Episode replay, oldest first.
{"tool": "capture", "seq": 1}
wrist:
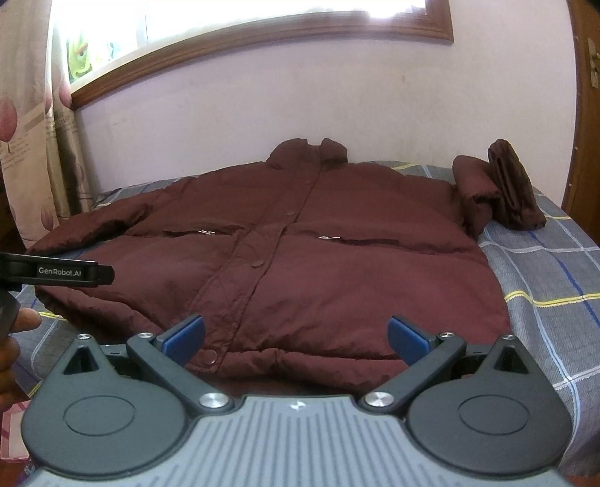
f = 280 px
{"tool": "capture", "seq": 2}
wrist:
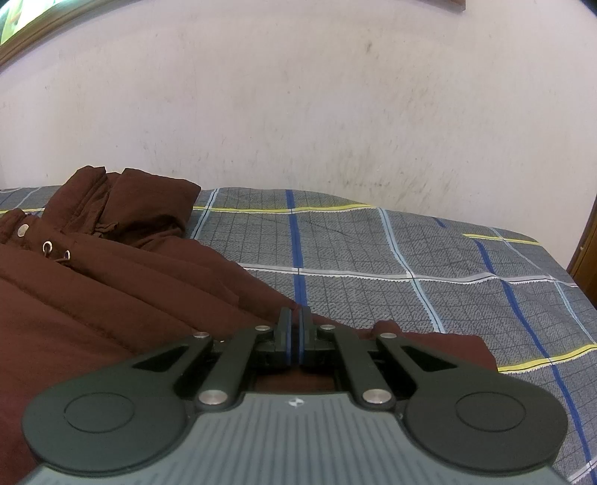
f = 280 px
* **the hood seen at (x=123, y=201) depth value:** 0.18 metres
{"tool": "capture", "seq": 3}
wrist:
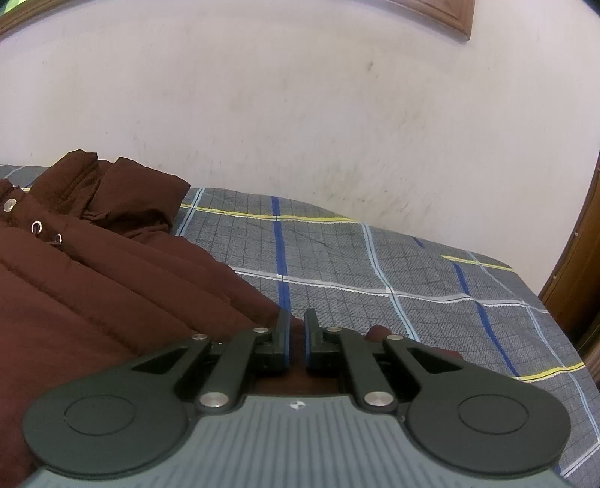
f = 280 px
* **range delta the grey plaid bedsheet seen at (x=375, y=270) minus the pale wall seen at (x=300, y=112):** -0.06 metres
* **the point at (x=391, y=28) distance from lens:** 0.25 metres
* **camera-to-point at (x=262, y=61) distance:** 0.27 metres
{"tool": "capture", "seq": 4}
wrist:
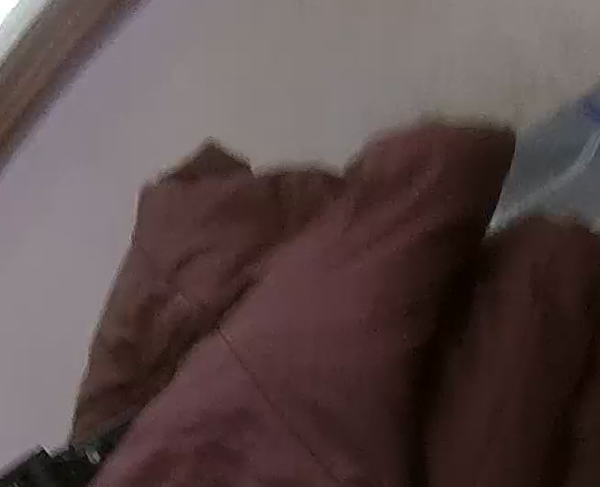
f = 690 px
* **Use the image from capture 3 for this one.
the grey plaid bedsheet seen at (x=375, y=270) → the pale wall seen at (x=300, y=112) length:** 0.21 metres
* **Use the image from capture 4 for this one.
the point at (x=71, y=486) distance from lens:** 0.26 metres
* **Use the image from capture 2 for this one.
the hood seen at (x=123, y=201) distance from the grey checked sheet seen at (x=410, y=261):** 0.24 metres
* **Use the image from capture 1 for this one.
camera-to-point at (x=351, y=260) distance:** 0.30 metres
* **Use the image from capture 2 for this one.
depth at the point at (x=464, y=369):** 0.07 metres
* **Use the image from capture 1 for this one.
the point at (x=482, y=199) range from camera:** 0.34 metres
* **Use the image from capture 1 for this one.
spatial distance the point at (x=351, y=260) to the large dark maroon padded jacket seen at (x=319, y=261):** 0.03 metres
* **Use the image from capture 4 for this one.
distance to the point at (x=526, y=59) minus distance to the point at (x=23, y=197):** -0.11 metres
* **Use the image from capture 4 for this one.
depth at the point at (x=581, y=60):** 0.55 metres
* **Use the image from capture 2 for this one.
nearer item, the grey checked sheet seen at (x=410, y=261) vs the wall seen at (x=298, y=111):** The grey checked sheet
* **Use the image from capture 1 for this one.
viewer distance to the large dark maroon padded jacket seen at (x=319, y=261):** 0.30 metres
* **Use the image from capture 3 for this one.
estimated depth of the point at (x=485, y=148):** 0.34 metres
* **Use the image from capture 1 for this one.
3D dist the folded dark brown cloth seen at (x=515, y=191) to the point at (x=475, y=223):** 0.12 metres
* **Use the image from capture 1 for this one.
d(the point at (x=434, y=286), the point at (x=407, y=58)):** 0.54 metres
